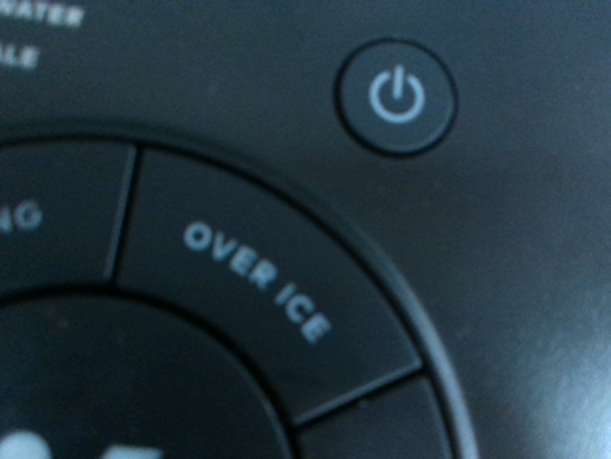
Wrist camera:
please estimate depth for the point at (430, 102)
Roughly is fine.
0.06 meters or so.

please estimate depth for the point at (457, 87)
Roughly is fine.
0.06 meters or so.

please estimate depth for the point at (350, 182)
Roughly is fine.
0.06 meters or so.

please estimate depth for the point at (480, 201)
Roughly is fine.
0.06 meters or so.

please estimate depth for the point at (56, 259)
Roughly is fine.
0.05 meters or so.

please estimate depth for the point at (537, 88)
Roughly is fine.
0.06 meters or so.

